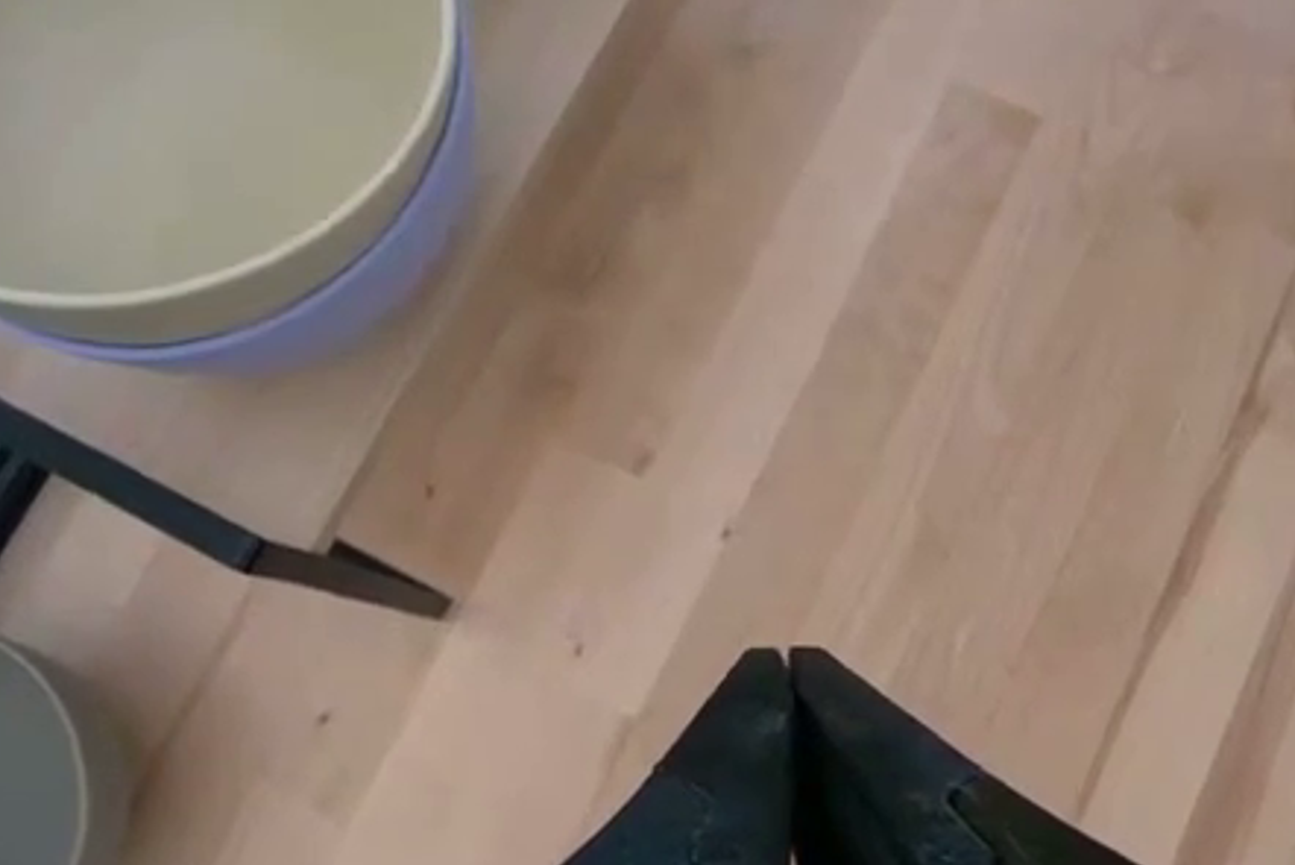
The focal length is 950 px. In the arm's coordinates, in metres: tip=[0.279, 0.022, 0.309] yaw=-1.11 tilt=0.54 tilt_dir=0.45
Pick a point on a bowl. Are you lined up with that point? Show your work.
Bowl: at (121, 156)
Going straight down, the gripper lands at: (731, 705)
Offset right in the image ~ -0.167 m
Offset up in the image ~ 0.143 m
Image right, in the arm's axes = (cos(yaw), sin(yaw)) = (cos(-1.11), sin(-1.11)) = (0.445, -0.896)
Image up, in the arm's axes = (-sin(yaw), cos(yaw)) = (0.896, 0.445)
Move = offset right * image right + offset up * image up = -0.167 * (0.445, -0.896) + 0.143 * (0.896, 0.445) = (0.054, 0.213) m
Target = tip + move = (0.279, 0.022) + (0.054, 0.213) = (0.333, 0.235) m
Length of the move = sqrt(0.054**2 + 0.213**2) = 0.220 m
Lined up (within 0.02 m)? 0.220 >= 0.02, so no
